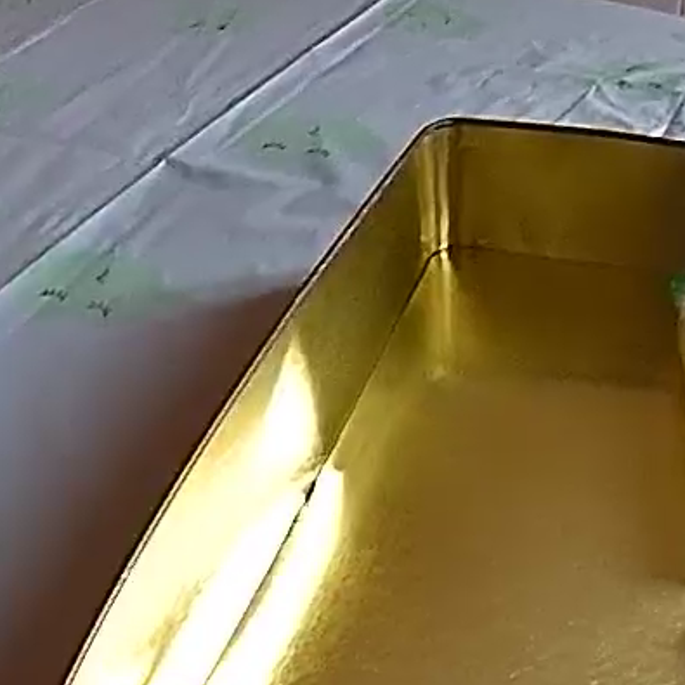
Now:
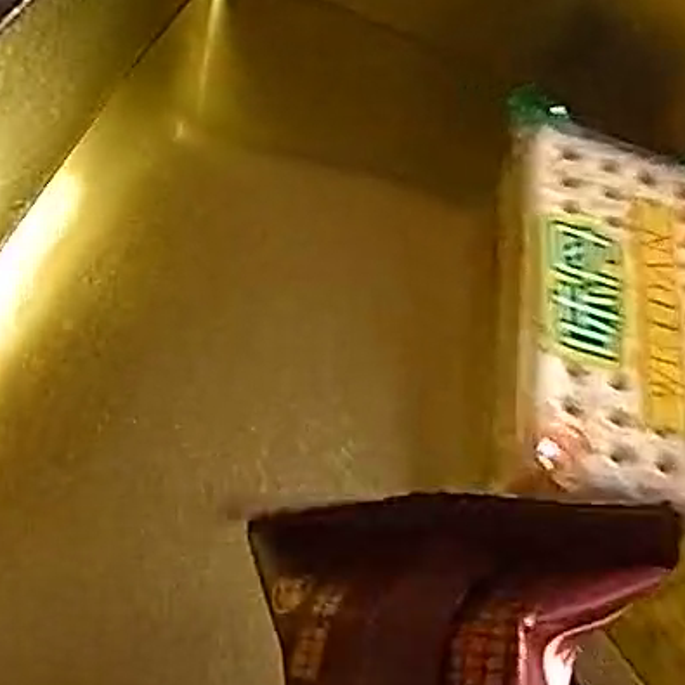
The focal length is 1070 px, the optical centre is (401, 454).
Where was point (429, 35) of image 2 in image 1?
[605, 259]
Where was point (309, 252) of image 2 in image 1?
[555, 415]
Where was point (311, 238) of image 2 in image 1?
[554, 406]
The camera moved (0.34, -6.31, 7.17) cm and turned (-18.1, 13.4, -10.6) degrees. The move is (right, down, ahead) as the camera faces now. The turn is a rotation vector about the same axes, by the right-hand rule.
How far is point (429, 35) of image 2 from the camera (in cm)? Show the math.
In image 1: (605, 259)
Lens distortion: too large to triangulate
Estimated depth ≈ 25.9 cm
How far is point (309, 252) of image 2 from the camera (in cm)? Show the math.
In image 1: (555, 415)
Lens distortion: small
Corrected for the turn = (555, 415) rotated by (18.1, -13.4, 10.6) degrees = (342, 70)
Shift in y = 70 - 252 = -182 px
Pixels from centre = 70 - 454 = -384 px
Depth = (focal length * move down - pixels from centre * move ahead) / shift = (1070 * (-6.31) - (-384) * 7.17) / (-182) = (-6751.7 - (-2753.28)) / (-182) = -3998.42 / (-182) = 22.0 cm
